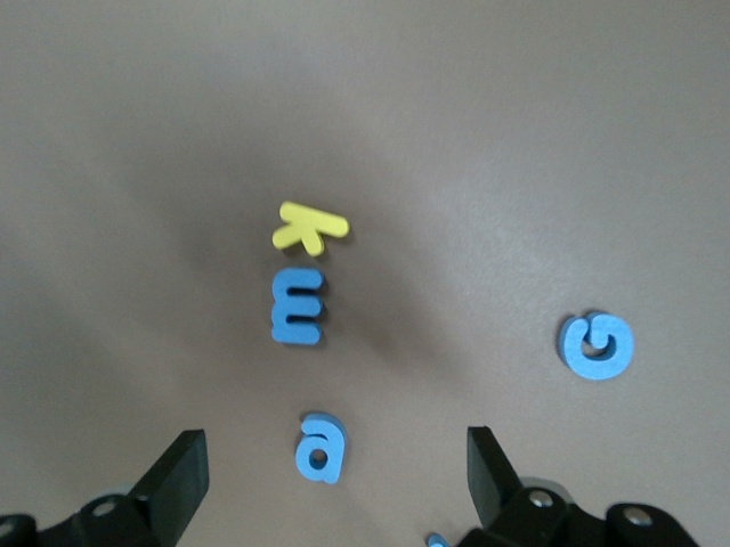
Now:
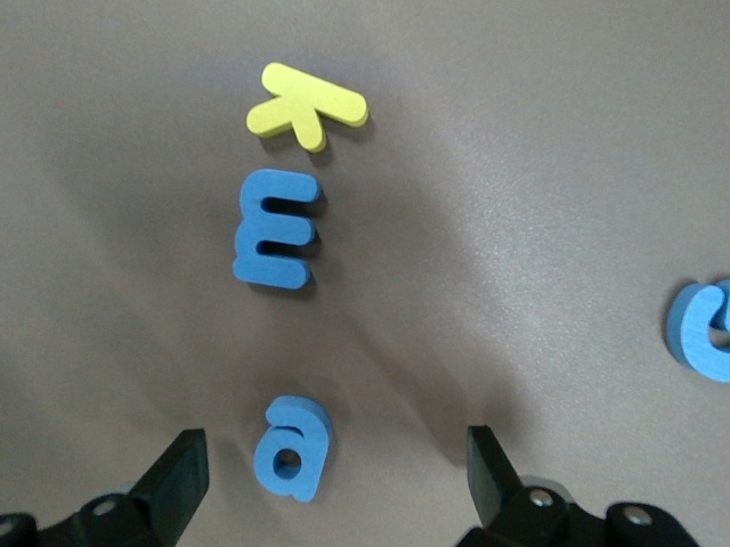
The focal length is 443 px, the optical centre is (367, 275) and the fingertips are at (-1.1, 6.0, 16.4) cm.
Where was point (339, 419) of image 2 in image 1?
[350, 427]
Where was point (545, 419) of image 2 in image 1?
[487, 414]
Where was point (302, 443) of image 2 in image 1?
[327, 445]
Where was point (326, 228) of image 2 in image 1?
[330, 302]
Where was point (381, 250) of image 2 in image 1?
[368, 312]
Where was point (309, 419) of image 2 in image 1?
[331, 428]
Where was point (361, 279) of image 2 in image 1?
[356, 333]
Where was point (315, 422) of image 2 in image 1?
[334, 430]
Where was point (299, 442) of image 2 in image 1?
[325, 444]
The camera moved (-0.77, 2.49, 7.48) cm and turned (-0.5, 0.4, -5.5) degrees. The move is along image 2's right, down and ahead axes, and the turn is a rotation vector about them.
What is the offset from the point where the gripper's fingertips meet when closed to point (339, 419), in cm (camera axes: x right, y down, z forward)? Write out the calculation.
In image 1: (350, 427)
Lens distortion: small
Without the rotation = (350, 427) rotated by (0.5, -0.4, 5.5) degrees = (333, 420)
Parallax in x = 333 - 339 = -6 px, too small to triangulate
Depth ~ 15.2 cm
Right of the camera = (x - centre x) * depth / focal length = (339 - 367) * 15.2 / 443 = -1.0 cm
Down from the camera = (y - centre y) * depth / focal length = (419 - 275) * 15.2 / 443 = 4.9 cm
Offset = (right, down, depth) - fingertips = (-1.0, 4.9, 15.2) - (-1.1, 6.0, 16.4) = (0.1, -1.1, -1.2) cm
Between the fingers? maybe
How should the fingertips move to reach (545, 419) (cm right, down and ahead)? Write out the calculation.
In image 1: (487, 414)
Lens distortion: small
Without the rotation = (487, 414) rotated by (0.5, -0.4, 5.5) degrees = (470, 420)
Parallax in x = 470 - 545 = -75 px
Pixels from centre = 470 - 367 = 103 px
Depth = (focal length * move right - pixels from centre * move ahead) / parallax = (443 * (-0.77) - 103 * 7.48) / (-75) = (-341.11 - 770.44) / (-75) = -1111.55 / (-75) = 14.8 cm
Right of the camera = (x - centre x) * depth / focal length = (545 - 367) * 14.8 / 443 = 5.9 cm
Down from the camera = (y - centre y) * depth / focal length = (419 - 275) * 14.8 / 443 = 4.8 cm
Offset = (right, down, depth) - fingertips = (5.9, 4.8, 14.8) - (-1.1, 6.0, 16.4) = (7.0, -1.2, -1.6) cm
Between the fingers? no
